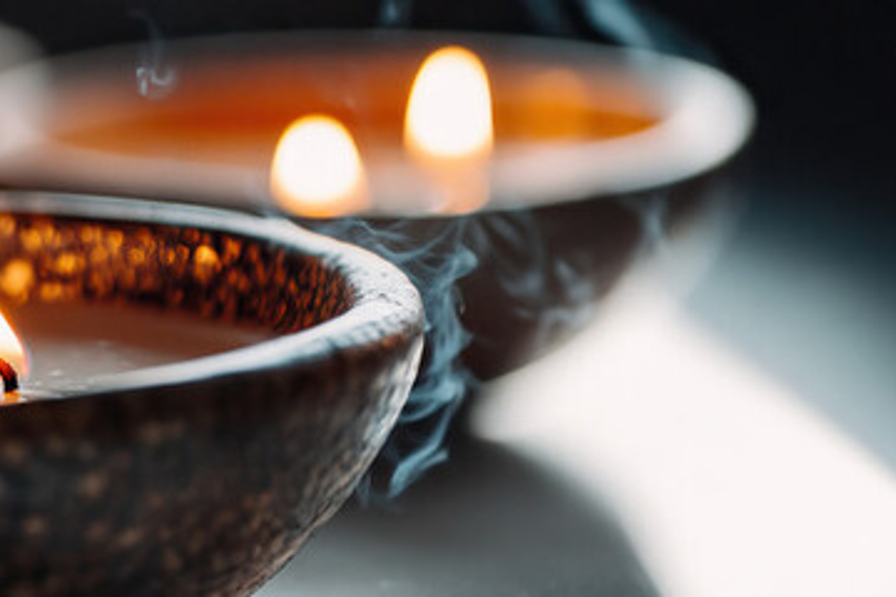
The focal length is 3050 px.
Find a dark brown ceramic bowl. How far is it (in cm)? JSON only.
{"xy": [548, 150], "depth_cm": 48.6}
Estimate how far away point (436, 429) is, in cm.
39.5
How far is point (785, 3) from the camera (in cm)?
65.1
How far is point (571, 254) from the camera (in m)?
0.386
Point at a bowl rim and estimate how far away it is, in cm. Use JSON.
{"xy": [250, 359], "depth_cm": 26.9}
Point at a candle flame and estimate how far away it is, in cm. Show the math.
Position in the image: (451, 128)
Edges: (446, 48), (459, 212)
Size in pixels = √((459 − 446)² + (212 − 48)²) = 165 px
Actual size ≈ 2.6 cm
Depth = focal length × actual size ÷ size in pixels = 3050 × 2.6 ÷ 165 = 48.1 cm
